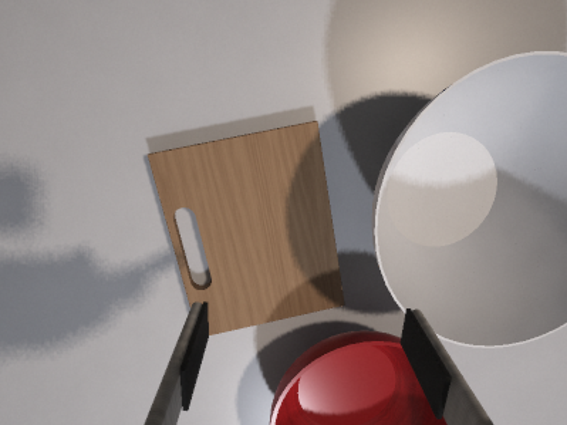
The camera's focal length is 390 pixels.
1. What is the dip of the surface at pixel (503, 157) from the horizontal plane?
58 deg
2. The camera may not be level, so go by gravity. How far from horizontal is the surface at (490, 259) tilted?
60 deg
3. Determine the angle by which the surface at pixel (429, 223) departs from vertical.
90 deg
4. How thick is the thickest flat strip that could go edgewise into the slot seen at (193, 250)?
1.5cm
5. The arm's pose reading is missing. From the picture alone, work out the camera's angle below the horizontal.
76 deg
